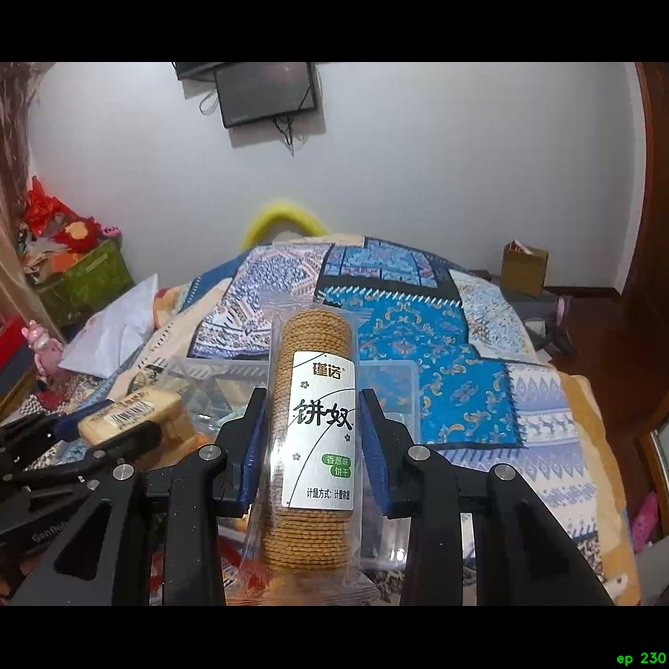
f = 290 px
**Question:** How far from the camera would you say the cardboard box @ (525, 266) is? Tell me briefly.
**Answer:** I'd estimate 984 mm.

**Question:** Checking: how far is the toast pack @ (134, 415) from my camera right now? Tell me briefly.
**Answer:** The camera is 147 mm from the toast pack @ (134, 415).

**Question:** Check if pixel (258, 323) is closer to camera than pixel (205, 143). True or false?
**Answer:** true

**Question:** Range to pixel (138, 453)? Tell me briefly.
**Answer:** The camera is 128 mm from pixel (138, 453).

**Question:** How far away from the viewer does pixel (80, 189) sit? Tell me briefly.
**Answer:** It's roughly 1057 mm from the lens.

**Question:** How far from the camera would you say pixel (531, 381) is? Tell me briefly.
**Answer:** It's roughly 291 mm from the lens.

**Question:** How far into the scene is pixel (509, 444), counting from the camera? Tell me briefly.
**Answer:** Roughly 239 mm from the viewpoint.

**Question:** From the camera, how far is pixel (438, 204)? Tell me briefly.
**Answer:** The depth is 1150 mm.

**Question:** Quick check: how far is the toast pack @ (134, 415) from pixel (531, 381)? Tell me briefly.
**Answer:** Around 390 mm, point to point.

